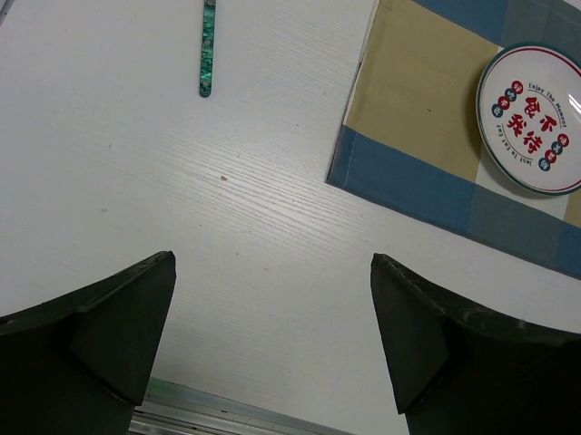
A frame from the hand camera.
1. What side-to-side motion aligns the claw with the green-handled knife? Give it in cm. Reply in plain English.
Maybe 7.8 cm to the left.
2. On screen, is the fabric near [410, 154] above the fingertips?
Yes.
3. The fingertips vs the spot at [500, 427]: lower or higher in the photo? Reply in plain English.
The fingertips are higher in the photo.
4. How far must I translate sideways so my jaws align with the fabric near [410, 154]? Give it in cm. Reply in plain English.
It's 15.3 cm to the right.
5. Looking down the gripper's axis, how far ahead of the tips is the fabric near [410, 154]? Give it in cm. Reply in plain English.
24.4 cm from the fingertips.
